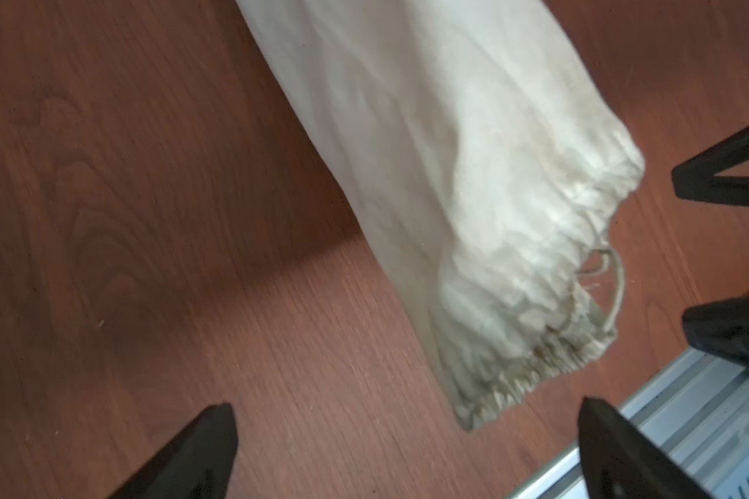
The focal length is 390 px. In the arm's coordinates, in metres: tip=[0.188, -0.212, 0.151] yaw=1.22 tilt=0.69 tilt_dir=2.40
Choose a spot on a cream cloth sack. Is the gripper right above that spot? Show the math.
Cream cloth sack: at (476, 150)
Spot straight below the gripper: (337, 329)
Error right in the image ≈ 0.019 m
Error up in the image ≈ 0.064 m
Image right, in the arm's axes = (cos(yaw), sin(yaw)) = (cos(1.22), sin(1.22)) = (0.344, 0.939)
Image up, in the arm's axes = (-sin(yaw), cos(yaw)) = (-0.939, 0.344)
Move = error right × image right + error up × image up = 0.019 × (0.344, 0.939) + 0.064 × (-0.939, 0.344) = (-0.054, 0.040) m
New position = tip + move = (0.188, -0.212) + (-0.054, 0.040) = (0.134, -0.172) m
Distance to move = √((-0.054)² + 0.040²) = 0.067 m
Lined up (within 0.02 m)? 0.067 ≥ 0.02, so no
